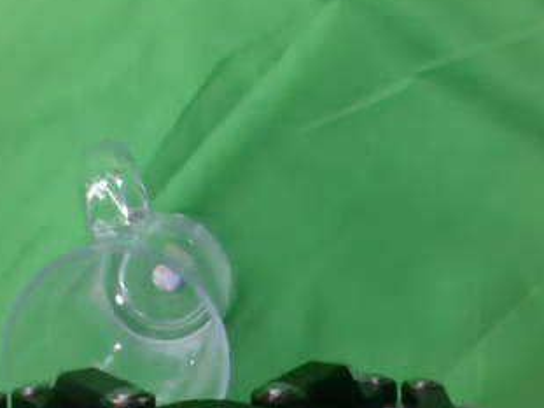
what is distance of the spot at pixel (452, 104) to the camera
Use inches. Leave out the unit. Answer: 16.3
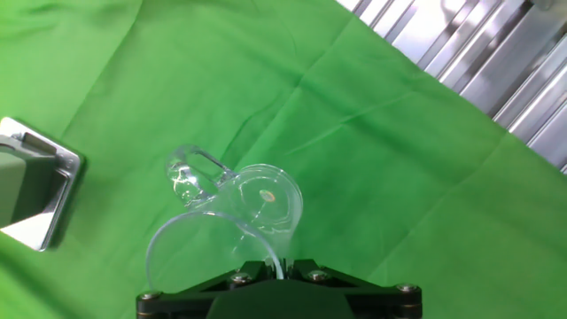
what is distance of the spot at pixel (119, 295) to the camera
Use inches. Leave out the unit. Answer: 18.3
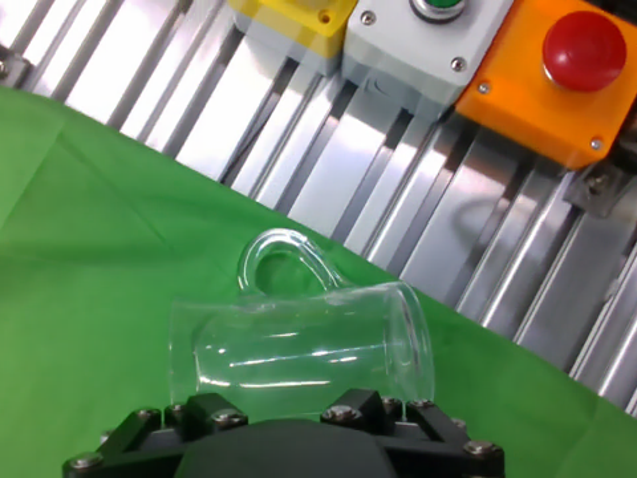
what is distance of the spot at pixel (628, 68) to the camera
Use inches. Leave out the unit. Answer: 12.4
